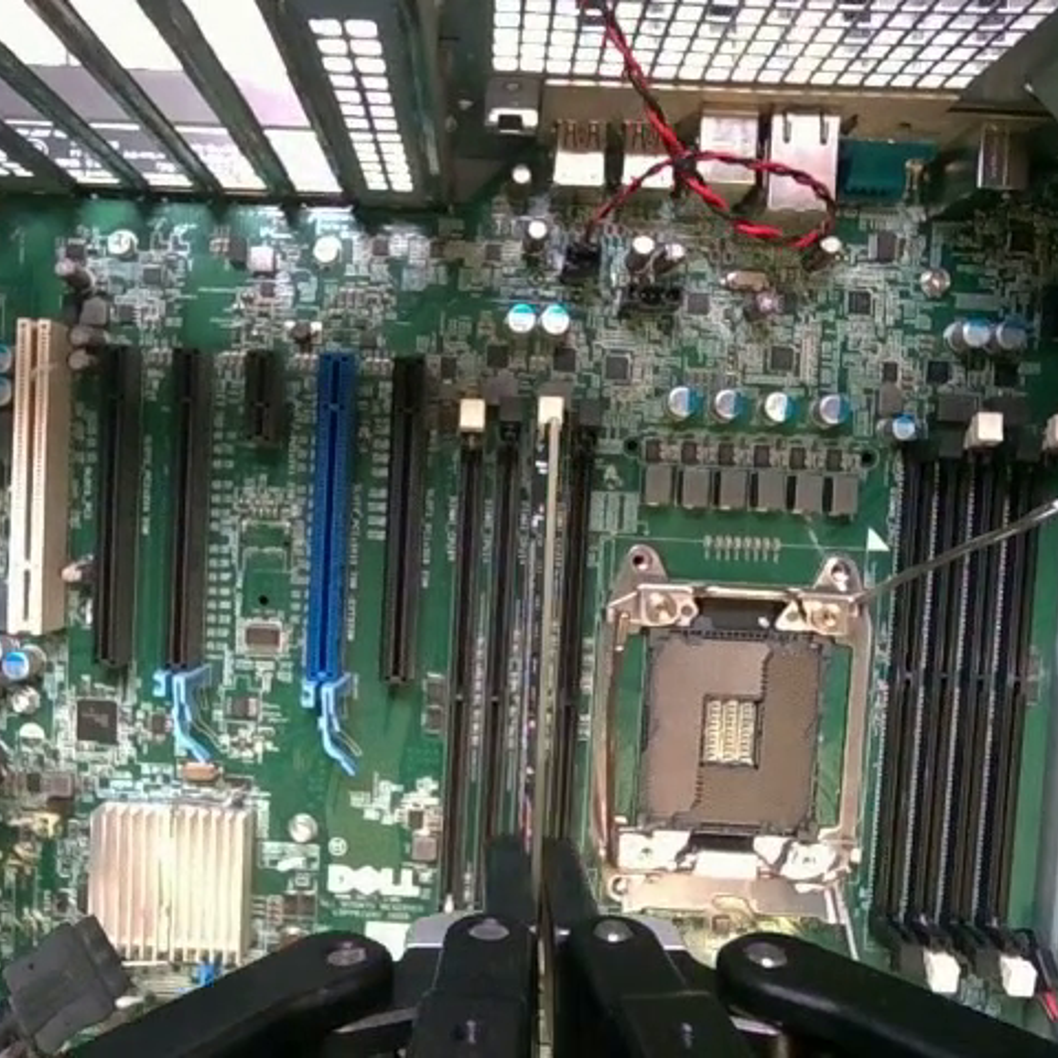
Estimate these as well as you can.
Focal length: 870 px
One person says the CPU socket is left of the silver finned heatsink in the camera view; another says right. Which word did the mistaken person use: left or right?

left

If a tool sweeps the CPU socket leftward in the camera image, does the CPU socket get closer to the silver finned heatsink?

yes

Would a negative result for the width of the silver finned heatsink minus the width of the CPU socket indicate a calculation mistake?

no

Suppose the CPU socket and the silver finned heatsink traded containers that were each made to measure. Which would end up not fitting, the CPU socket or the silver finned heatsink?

the CPU socket

